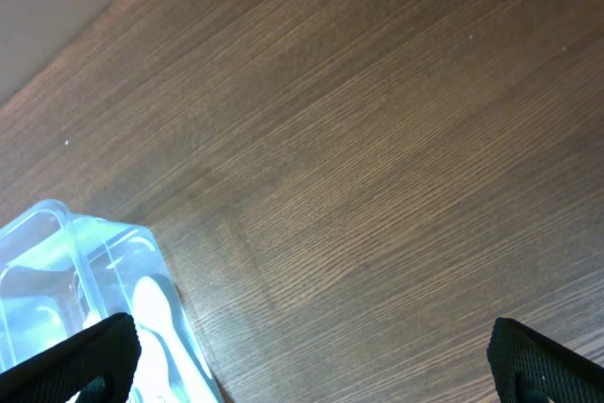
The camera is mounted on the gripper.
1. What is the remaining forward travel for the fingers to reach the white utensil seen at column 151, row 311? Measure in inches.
7.2 inches
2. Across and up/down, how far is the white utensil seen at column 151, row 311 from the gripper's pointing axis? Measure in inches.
left: 5.8 inches and down: 6.2 inches
